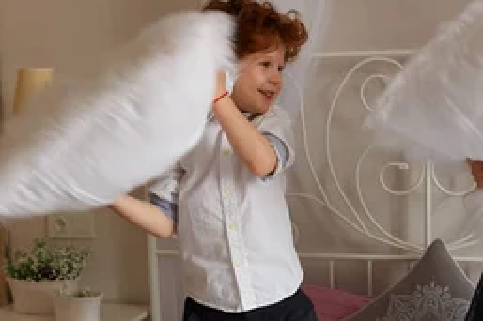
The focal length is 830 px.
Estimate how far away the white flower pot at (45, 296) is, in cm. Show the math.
Opposite edges: (7, 284), (78, 286)
Actual size ~ 21.2 cm
Apparent size = sqrt((78 - 7)**2 + (286 - 284)**2) = 71 px
Depth = focal length * actual size / apparent size = 830 * 21.2 / 71 = 247.8 cm
